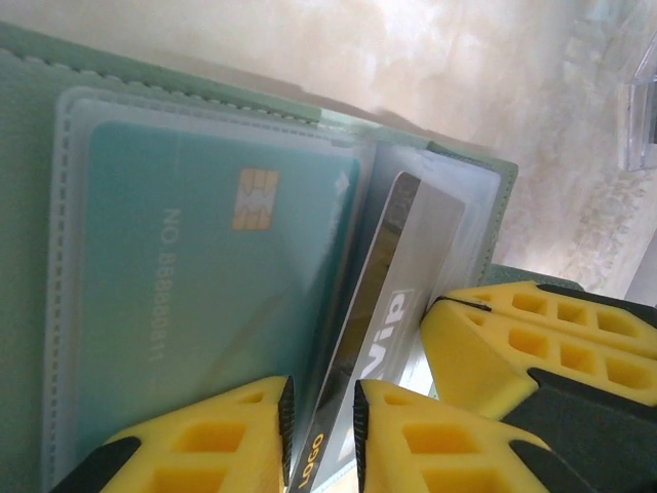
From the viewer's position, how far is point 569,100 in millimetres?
177

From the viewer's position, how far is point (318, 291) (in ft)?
0.31

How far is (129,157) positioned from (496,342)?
0.326 feet

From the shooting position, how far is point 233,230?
71 millimetres

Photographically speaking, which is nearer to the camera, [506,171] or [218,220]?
[218,220]

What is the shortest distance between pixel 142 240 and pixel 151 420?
0.03 meters

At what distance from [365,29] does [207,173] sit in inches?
1.91

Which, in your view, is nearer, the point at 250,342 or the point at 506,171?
the point at 250,342

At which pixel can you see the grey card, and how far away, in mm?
(382, 308), 105 mm

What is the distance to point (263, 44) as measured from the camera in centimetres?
7.1

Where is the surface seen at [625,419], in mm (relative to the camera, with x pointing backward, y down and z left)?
(-89, 38, -68)

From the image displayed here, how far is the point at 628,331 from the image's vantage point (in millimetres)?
119

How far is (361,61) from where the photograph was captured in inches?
3.45

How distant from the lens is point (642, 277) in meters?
0.60

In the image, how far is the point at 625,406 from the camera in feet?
0.30

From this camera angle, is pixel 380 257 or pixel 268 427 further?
pixel 380 257

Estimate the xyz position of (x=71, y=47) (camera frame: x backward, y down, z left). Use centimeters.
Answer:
(-5.2, -2.6, 3.3)

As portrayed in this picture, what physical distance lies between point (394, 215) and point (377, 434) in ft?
0.16
